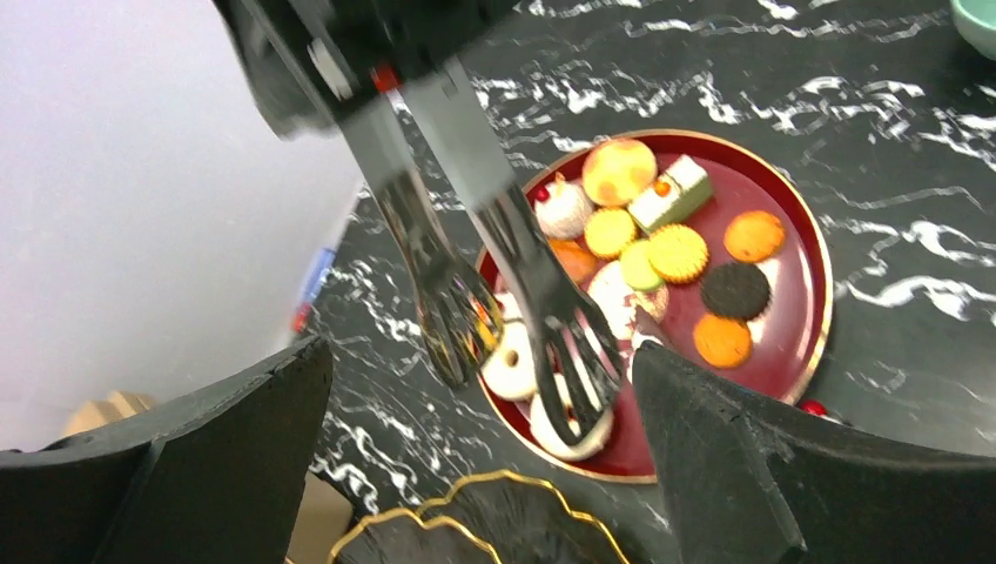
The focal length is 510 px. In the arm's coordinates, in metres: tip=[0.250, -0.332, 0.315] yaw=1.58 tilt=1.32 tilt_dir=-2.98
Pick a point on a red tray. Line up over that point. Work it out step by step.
Red tray: pixel (785, 343)
Going straight down, the gripper lands at: (688, 441)
Offset right in the picture ≈ 0.079 m
Offset up in the picture ≈ 0.063 m
Picture right, in the arm's axes = (cos(yaw), sin(yaw)) = (cos(1.58), sin(1.58)) = (-0.009, 1.000)
Picture up, in the arm's axes = (-sin(yaw), cos(yaw)) = (-1.000, -0.009)
Move = offset right × picture right + offset up × picture up = 0.079 × (-0.009, 1.000) + 0.063 × (-1.000, -0.009) = (-0.064, 0.078) m
Goal = tip + move = (0.250, -0.332) + (-0.064, 0.078) = (0.186, -0.254) m
Distance to move = √((-0.064)² + 0.078²) = 0.101 m
Already lined up (within 0.02 m)? 0.101 ≥ 0.02, so no
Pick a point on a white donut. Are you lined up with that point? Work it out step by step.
White donut: pixel (511, 367)
Going straight down, the gripper lands at: (688, 441)
Offset right in the picture ≈ -0.139 m
Offset up in the picture ≈ 0.070 m
Picture right, in the arm's axes = (cos(yaw), sin(yaw)) = (cos(1.58), sin(1.58)) = (-0.009, 1.000)
Picture up, in the arm's axes = (-sin(yaw), cos(yaw)) = (-1.000, -0.009)
Move = offset right × picture right + offset up × picture up = -0.139 × (-0.009, 1.000) + 0.070 × (-1.000, -0.009) = (-0.069, -0.140) m
Goal = tip + move = (0.250, -0.332) + (-0.069, -0.140) = (0.181, -0.472) m
Distance to move = √((-0.069)² + (-0.140)²) = 0.156 m
Lined up (within 0.02 m)? 0.156 ≥ 0.02, so no
